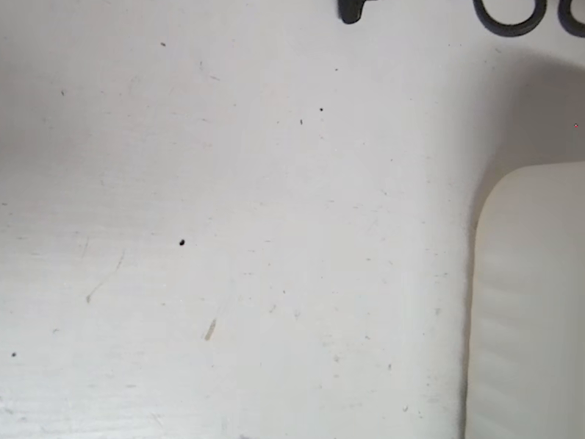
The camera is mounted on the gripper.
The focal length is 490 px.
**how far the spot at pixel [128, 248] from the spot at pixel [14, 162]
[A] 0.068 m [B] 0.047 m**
B

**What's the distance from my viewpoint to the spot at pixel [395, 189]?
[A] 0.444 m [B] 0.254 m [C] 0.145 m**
B

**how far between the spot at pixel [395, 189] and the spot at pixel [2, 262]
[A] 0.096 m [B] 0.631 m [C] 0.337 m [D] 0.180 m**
D

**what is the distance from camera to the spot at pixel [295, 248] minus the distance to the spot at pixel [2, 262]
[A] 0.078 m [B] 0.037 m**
A

